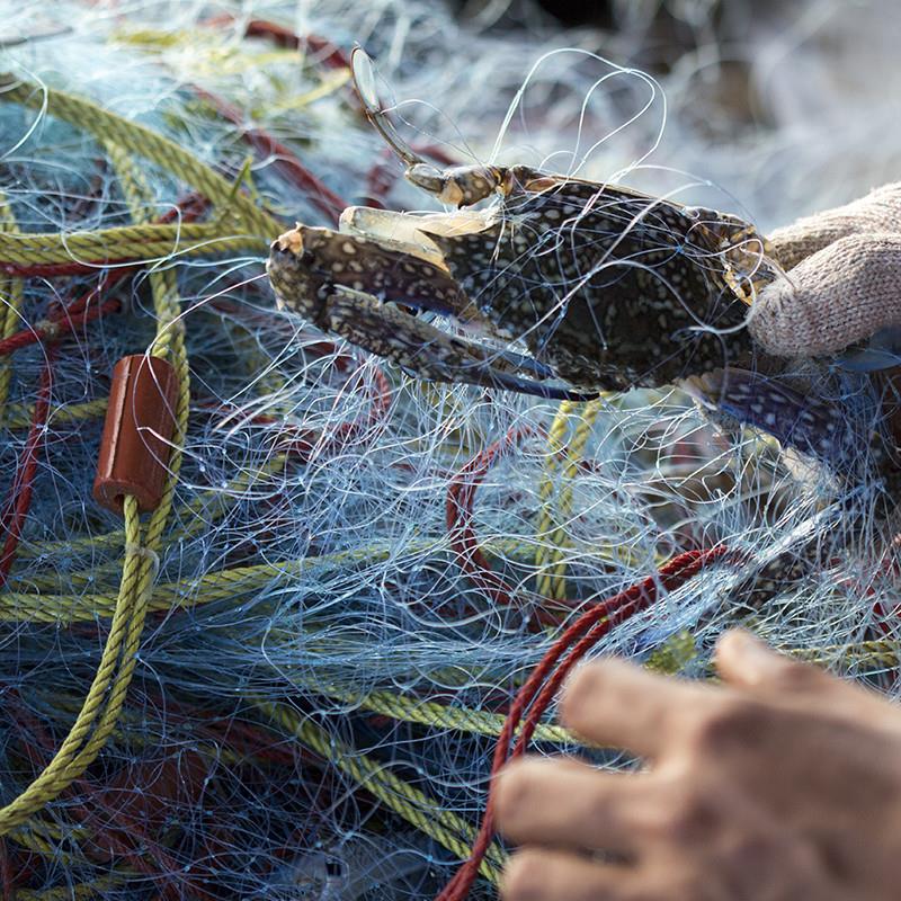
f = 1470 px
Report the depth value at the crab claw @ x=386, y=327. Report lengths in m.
The camera is 0.40 meters from the crab claw @ x=386, y=327.

